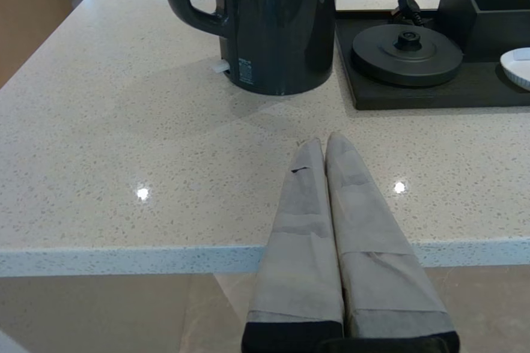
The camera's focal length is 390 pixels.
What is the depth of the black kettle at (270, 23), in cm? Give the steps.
Physical span ~ 16.5 cm
Endpoints: (186, 23), (334, 23)
Span in pixels = 334 - 186 = 148 px
Depth = focal length * physical span / span in pixels = 390 * 16.5 / 148 = 43.5 cm
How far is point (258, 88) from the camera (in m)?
0.460
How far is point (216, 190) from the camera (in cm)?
35.5
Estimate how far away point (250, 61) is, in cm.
44.0
